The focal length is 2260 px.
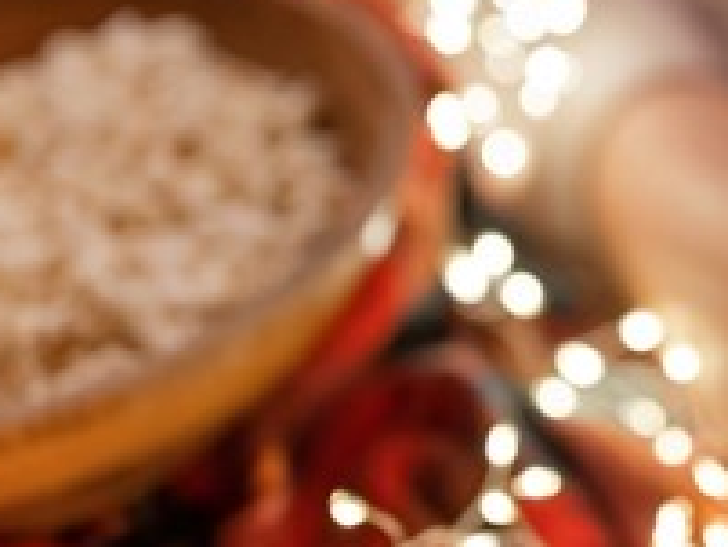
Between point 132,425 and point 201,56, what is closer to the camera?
point 132,425

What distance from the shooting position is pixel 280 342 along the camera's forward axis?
80 cm

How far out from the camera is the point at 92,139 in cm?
93

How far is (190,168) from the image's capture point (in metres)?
0.91

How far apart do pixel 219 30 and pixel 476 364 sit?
19cm

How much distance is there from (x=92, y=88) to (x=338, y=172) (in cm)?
12

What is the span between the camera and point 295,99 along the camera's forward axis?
93 cm

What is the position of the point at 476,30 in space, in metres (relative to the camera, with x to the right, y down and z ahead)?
(0.05, -0.11, 1.04)

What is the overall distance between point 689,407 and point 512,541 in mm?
94

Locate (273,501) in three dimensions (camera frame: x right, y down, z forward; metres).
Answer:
(-0.03, 0.08, 0.85)

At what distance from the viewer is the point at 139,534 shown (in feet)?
2.78

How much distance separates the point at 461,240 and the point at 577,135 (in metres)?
0.08

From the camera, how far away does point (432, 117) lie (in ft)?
3.05

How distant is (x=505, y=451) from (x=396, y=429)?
0.15 ft

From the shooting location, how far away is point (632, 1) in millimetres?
1006

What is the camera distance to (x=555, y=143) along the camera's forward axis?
0.97m

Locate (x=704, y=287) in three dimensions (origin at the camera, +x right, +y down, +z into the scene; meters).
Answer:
(0.13, 0.01, 0.87)

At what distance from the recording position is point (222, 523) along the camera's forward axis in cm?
85

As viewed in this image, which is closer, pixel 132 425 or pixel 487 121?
pixel 132 425

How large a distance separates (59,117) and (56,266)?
4.1 inches
